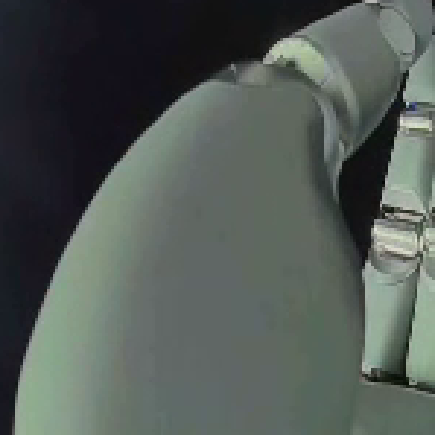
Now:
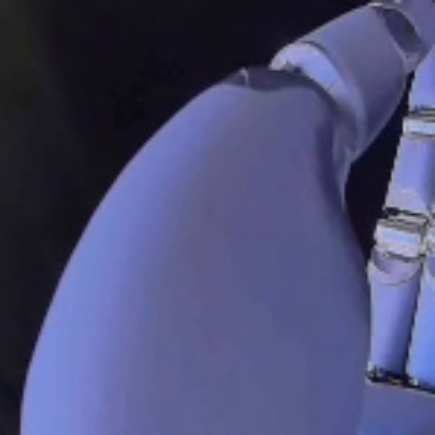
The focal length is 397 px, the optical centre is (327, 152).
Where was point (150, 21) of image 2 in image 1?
[128, 104]
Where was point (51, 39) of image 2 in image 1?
[34, 139]
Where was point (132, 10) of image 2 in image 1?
[110, 96]
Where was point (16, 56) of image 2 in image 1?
[2, 162]
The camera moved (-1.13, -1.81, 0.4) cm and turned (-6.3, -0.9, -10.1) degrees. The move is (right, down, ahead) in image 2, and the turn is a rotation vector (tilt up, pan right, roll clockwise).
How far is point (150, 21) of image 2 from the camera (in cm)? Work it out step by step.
In image 1: (128, 104)
Lens distortion: too large to triangulate
Estimated depth ~ 66.4 cm
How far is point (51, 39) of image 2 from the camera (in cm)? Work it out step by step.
In image 1: (34, 139)
Lens distortion: too large to triangulate
Estimated depth ~ 71.2 cm
